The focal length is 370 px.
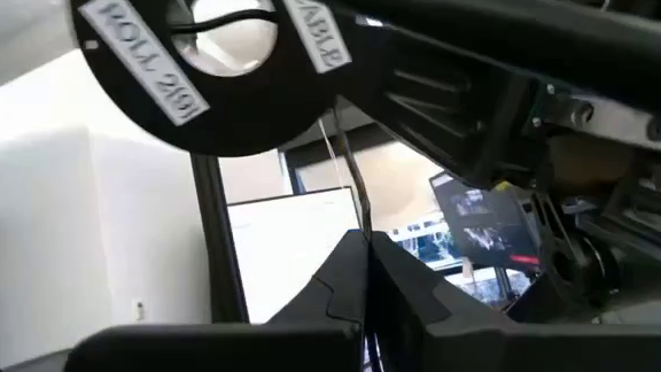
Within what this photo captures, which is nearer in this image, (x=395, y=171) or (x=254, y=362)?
(x=254, y=362)

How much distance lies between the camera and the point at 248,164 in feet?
10.586

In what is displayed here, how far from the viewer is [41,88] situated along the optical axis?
2623mm

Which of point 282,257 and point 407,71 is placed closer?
point 407,71

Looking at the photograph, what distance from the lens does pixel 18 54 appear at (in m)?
2.616

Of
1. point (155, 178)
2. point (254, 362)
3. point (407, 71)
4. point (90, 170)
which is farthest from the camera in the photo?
point (155, 178)

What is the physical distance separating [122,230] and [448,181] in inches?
88.14

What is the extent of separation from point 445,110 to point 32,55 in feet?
11.130

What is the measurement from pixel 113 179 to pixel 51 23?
1185 mm

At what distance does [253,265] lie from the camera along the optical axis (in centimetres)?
260.3

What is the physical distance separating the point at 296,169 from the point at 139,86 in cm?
342.7

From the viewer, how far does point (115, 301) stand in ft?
7.707

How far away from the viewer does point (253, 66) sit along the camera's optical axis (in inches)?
3.78

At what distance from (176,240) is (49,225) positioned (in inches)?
32.02

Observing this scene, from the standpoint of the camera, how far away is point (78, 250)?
2.412 m

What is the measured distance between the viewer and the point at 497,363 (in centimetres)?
3.8

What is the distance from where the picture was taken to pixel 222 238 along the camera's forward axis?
0.581 m

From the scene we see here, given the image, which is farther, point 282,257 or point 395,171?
point 395,171

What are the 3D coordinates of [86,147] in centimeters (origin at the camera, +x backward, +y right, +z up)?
(-245.4, -162.7, 25.7)

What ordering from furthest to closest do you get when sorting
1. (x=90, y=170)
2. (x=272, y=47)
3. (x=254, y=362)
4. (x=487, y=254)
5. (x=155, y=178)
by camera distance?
(x=155, y=178) > (x=90, y=170) > (x=487, y=254) > (x=272, y=47) > (x=254, y=362)

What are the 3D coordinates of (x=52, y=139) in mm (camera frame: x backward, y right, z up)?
(-2556, -1937, 324)

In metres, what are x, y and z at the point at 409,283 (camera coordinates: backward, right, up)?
(-0.072, 0.015, -0.019)

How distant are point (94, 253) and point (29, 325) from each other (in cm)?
72.1
